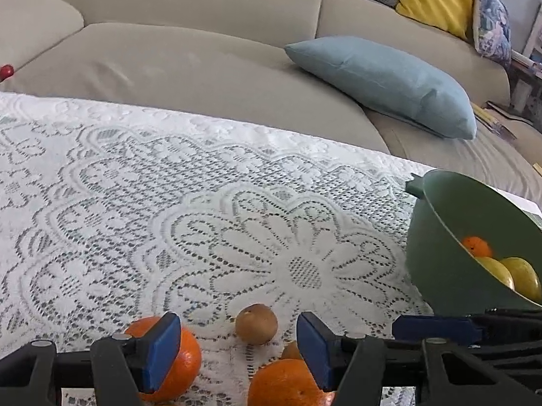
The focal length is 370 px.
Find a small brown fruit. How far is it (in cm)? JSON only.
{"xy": [256, 323], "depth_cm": 22.4}
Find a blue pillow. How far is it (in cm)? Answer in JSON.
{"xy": [391, 82], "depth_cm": 67.9}
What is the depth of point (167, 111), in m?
0.48
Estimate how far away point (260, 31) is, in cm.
104.9
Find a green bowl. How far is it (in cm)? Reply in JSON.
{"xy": [457, 207], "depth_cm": 36.2}
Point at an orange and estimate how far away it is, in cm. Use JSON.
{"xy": [185, 368], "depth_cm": 17.8}
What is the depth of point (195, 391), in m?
0.20
